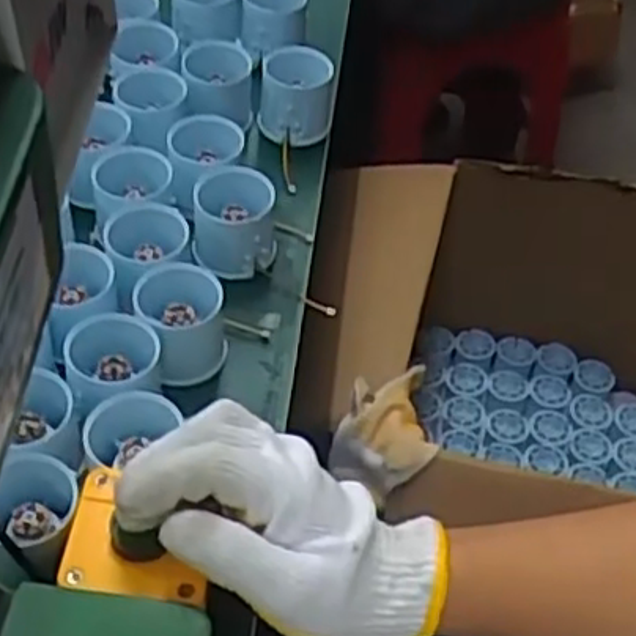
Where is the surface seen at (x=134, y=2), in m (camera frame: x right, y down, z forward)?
(-0.142, -0.245, 0.777)

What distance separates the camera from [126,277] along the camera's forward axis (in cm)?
60.0

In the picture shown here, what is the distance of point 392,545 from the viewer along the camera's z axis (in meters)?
0.478

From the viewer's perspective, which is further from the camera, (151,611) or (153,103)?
(153,103)

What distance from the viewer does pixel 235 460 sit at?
429mm

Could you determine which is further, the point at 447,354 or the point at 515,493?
the point at 447,354

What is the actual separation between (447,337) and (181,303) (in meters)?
0.921

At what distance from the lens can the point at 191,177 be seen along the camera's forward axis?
65.7cm

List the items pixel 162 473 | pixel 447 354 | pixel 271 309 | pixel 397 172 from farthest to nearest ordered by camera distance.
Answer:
pixel 447 354 > pixel 397 172 > pixel 271 309 > pixel 162 473

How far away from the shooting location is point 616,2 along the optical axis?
7.413 feet

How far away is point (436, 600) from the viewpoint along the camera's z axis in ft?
1.528

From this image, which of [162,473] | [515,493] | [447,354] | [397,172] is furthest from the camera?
[447,354]

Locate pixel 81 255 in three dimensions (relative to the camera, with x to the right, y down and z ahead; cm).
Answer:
(-14.1, -3.7, 59.2)

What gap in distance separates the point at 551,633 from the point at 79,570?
0.226 meters

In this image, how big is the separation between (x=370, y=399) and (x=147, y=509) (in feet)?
1.786

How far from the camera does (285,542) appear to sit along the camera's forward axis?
1.434 ft

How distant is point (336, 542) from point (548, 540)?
0.118 m

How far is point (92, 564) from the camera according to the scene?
44.6 centimetres

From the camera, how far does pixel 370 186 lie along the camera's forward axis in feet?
4.167

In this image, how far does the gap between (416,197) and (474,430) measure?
32.7 centimetres

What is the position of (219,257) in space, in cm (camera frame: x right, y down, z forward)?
(-6.4, -4.0, 64.9)

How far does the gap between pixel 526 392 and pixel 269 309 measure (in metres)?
0.823

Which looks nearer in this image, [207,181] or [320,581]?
[320,581]
